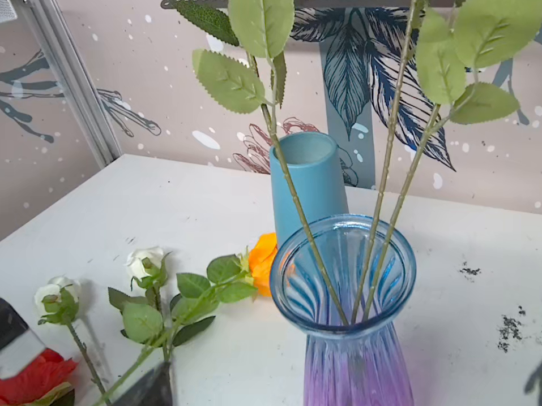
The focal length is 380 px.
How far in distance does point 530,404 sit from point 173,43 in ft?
2.454

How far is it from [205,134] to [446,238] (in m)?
0.519

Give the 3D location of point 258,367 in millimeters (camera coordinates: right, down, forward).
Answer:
(-8, 176, 473)

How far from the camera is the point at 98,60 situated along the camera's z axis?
2.796 ft

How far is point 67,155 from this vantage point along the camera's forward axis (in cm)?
93.2

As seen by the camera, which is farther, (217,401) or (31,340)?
(217,401)

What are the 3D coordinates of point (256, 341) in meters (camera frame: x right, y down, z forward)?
(-0.011, 0.157, 0.500)

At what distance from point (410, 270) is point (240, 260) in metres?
0.331

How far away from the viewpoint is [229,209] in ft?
2.357

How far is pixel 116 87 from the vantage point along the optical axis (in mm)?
876

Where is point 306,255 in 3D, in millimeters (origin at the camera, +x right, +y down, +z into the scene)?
(29, 37, 294)

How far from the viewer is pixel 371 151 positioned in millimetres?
654

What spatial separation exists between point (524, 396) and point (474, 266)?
0.555 feet

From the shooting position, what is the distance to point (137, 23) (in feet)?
2.466

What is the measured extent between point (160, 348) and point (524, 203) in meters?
0.564

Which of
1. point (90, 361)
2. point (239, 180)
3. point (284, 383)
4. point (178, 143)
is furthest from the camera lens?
point (178, 143)

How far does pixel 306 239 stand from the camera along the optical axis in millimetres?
294

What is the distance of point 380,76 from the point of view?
0.571 metres

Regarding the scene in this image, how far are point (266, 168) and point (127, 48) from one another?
0.344m

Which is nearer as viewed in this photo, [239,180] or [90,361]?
[90,361]

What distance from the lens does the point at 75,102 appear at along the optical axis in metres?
0.912

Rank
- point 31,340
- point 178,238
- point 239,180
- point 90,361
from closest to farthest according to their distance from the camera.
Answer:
point 31,340, point 90,361, point 178,238, point 239,180

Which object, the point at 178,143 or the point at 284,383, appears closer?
the point at 284,383
